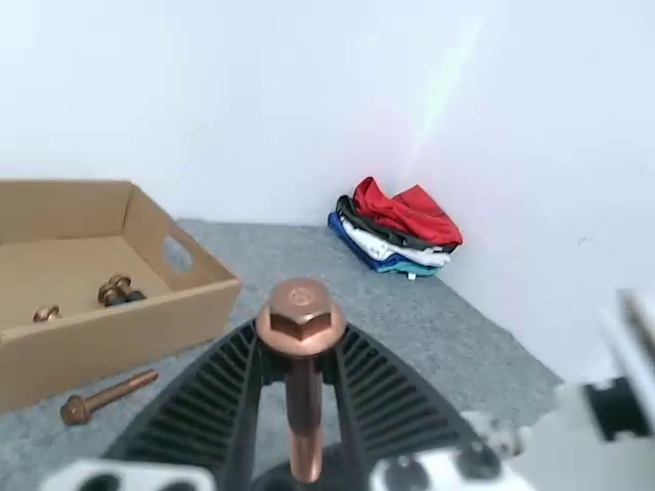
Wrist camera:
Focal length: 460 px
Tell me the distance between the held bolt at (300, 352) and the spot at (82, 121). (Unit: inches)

approx 18.2 in

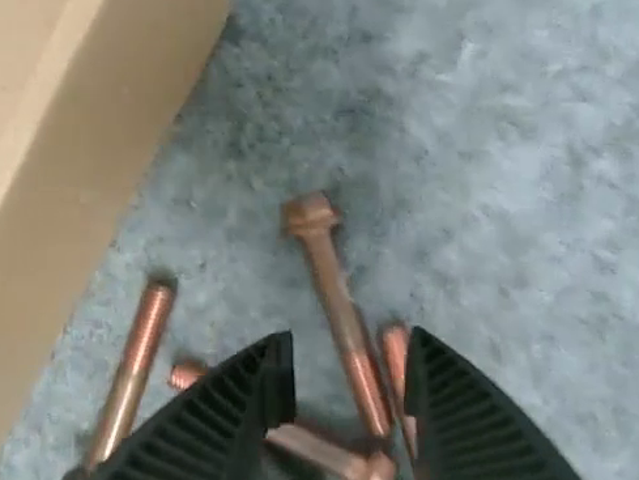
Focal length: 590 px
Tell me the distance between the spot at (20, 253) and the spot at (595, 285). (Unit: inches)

approx 6.1 in

